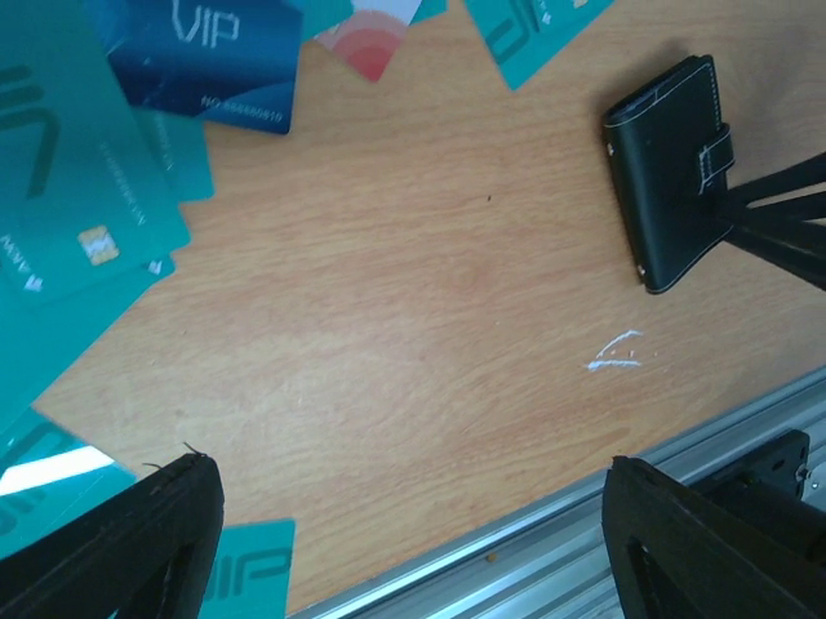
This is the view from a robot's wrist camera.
A gripper heading camera-left to come level with the teal card at x=520, y=41 halts here. Which error is this, stopped short or overshot?
(A) overshot (B) stopped short
A
From the middle of the image, which direction, right or left, should a sideways sweep go so that it meets the card holder at x=666, y=134 on its way to the border?
(A) left (B) right
B
